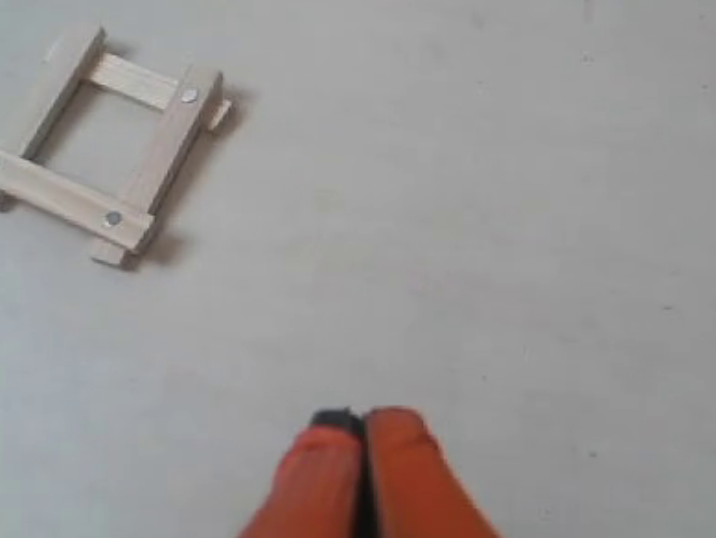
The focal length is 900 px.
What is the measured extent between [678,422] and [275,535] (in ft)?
0.953

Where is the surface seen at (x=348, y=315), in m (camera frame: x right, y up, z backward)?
(-0.004, -0.020, -0.385)

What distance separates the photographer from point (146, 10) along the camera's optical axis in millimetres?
491

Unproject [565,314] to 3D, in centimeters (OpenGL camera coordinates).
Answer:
(8.5, -1.8, -37.1)

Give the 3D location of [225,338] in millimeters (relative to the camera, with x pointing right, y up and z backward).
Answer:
(-56, -29, -388)

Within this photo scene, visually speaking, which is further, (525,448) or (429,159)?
(429,159)

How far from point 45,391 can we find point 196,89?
0.515 ft

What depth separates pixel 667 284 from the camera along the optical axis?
1.218ft

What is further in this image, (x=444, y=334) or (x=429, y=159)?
(x=429, y=159)

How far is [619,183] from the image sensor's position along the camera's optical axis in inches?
15.64

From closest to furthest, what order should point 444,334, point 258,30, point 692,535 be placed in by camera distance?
point 692,535
point 444,334
point 258,30

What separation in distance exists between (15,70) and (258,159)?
0.152 m

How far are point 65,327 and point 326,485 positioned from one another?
0.331 metres

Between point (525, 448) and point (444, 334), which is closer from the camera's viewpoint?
point (525, 448)

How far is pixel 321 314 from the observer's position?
38.7 centimetres

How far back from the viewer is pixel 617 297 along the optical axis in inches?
14.64

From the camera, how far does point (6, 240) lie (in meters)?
0.429

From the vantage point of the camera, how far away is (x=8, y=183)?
438 mm

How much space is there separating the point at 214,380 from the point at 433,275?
0.335 feet

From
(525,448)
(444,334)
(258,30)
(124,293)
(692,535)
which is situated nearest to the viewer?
(692,535)

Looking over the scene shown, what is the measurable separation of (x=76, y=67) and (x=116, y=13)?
2.02 inches

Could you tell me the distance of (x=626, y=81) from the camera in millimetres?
424

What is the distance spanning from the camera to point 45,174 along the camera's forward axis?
0.435m
